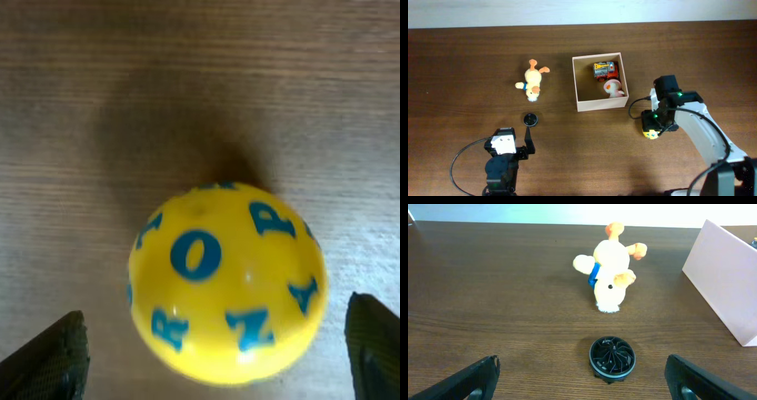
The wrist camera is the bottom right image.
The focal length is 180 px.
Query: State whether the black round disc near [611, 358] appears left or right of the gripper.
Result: right
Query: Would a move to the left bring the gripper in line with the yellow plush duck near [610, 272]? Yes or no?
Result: no
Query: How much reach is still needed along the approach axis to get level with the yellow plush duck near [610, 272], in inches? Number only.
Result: 7.5
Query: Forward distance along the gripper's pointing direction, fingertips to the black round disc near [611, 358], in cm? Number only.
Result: 7.8
